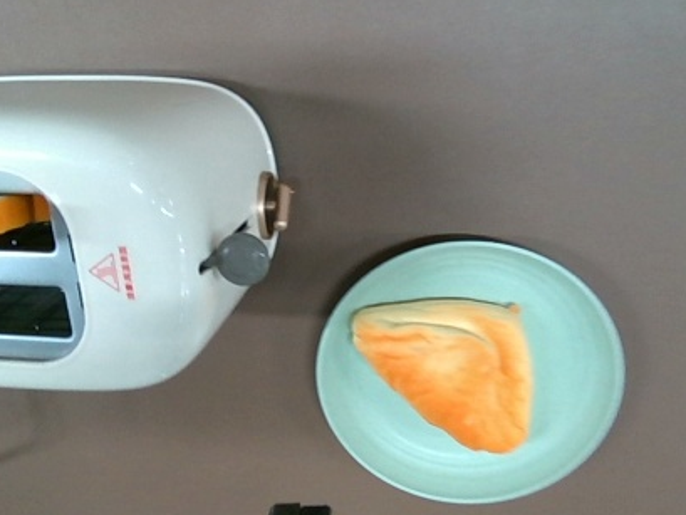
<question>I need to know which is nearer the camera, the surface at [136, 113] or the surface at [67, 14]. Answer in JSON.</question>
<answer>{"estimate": "surface at [136, 113]"}</answer>
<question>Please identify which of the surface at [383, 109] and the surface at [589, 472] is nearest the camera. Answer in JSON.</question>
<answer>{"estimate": "surface at [383, 109]"}</answer>
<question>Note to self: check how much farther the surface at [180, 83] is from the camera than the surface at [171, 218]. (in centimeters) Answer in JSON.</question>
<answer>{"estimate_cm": 11.8}</answer>
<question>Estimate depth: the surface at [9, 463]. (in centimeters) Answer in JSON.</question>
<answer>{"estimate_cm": 53.1}</answer>
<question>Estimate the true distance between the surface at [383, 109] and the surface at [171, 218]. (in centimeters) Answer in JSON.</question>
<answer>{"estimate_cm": 17.4}</answer>
